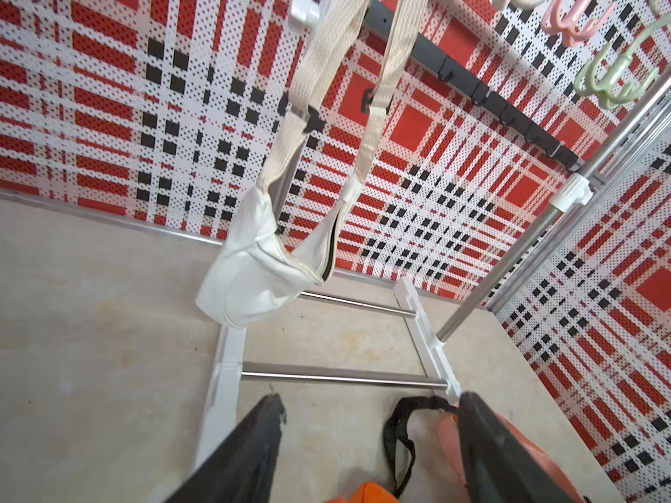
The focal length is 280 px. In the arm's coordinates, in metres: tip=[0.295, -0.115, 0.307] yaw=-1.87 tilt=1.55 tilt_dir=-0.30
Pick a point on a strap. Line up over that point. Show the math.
Strap: at (410, 404)
Going straight down, the gripper lands: below the picture
Offset right in the picture ≈ 0.210 m
Offset up in the picture ≈ 0.234 m
Picture right, in the arm's axes = (cos(yaw), sin(yaw)) = (cos(-1.87), sin(-1.87)) = (-0.295, -0.956)
Picture up, in the arm's axes = (-sin(yaw), cos(yaw)) = (0.956, -0.295)
Move = offset right × picture right + offset up × picture up = 0.210 × (-0.295, -0.956) + 0.234 × (0.956, -0.295) = (0.162, -0.270) m
New position = tip + move = (0.295, -0.115) + (0.162, -0.270) = (0.457, -0.385) m
Length of the move = √(0.162² + (-0.270)²) = 0.315 m
Lined up before moving (within 0.02 m)? 0.315 ≥ 0.02, so no
